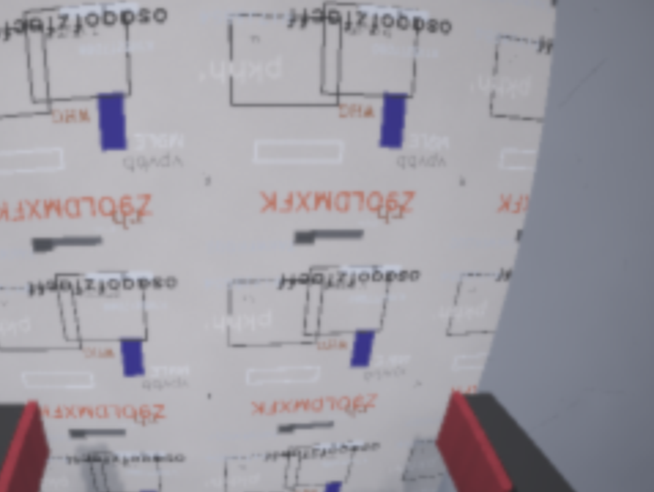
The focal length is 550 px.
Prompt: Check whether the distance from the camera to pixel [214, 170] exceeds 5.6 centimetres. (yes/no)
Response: yes

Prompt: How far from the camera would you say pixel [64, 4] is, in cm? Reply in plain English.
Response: The z-distance from the camera to pixel [64, 4] is 9.3 centimetres.

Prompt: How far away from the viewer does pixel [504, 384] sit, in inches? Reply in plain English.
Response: From the lens, pixel [504, 384] is about 6.6 inches away.

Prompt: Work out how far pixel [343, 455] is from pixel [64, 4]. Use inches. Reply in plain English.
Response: From pixel [343, 455] to pixel [64, 4] it is 5.8 inches.

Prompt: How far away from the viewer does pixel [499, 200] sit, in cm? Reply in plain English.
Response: From where the picture was taken, pixel [499, 200] is about 13.7 centimetres away.

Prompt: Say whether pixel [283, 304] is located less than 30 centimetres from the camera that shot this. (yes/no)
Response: yes

